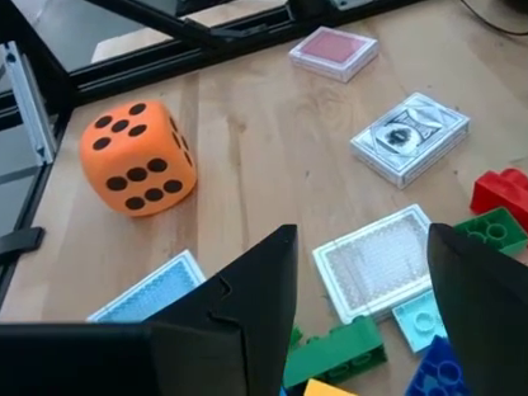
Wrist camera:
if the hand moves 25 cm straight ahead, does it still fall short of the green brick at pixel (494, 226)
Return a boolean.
false
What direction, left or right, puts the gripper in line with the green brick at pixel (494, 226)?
right
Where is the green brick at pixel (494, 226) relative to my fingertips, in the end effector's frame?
right by 110 mm, down by 83 mm and forward by 161 mm
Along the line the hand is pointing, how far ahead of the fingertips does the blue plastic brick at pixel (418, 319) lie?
~121 mm
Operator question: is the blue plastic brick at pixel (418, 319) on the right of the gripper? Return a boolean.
true
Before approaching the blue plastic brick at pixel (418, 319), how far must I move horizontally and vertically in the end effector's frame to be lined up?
right by 51 mm and down by 130 mm
